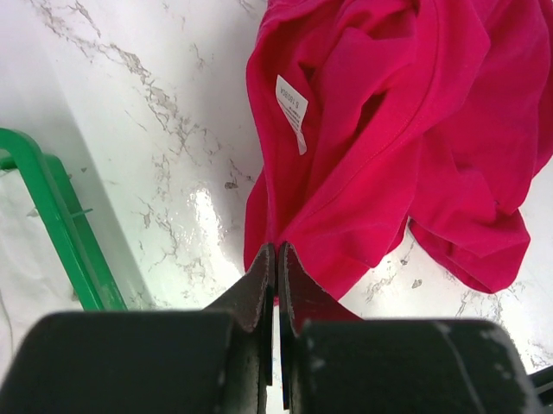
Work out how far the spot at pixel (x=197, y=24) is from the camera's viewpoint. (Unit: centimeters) 25.5 cm
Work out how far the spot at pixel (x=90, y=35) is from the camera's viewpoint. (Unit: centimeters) 24.7 cm
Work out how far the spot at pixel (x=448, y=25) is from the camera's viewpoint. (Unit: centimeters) 17.6 cm
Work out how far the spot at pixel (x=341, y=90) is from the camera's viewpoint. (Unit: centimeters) 17.7 cm
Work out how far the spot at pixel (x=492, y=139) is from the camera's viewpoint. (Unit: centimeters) 25.1 cm
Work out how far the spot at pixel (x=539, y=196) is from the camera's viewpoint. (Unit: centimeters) 31.0 cm
